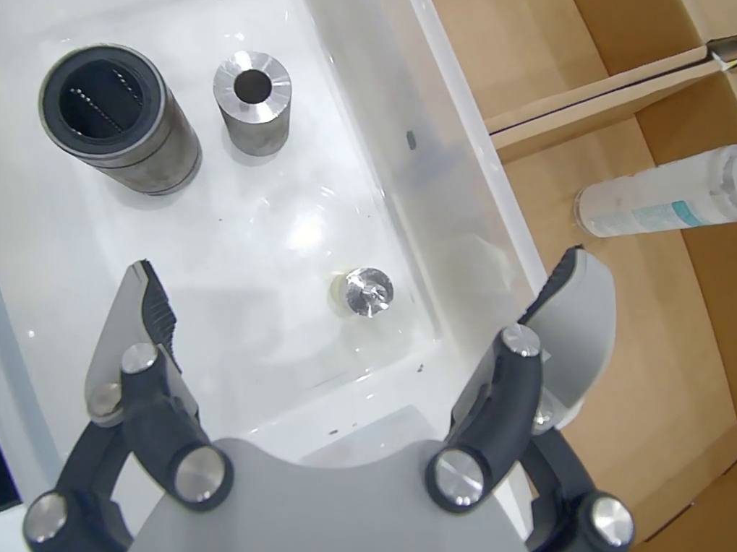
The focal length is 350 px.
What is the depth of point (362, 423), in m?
0.212
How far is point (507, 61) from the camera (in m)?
0.250
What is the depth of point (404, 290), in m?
0.225
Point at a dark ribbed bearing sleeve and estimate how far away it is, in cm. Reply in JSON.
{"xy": [116, 117], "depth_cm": 17.8}
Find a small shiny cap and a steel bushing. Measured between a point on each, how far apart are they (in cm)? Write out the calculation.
Small shiny cap: at (364, 293), depth ≈ 17.4 cm
Steel bushing: at (254, 101), depth ≈ 18.2 cm
Gap in the image plane ≈ 11.5 cm
Depth gap = 18.2 − 17.4 = 0.8 cm
Distance = √(gap in the image plane² + depth gap²) = √(11.5² + 0.8²) = 11.5 cm
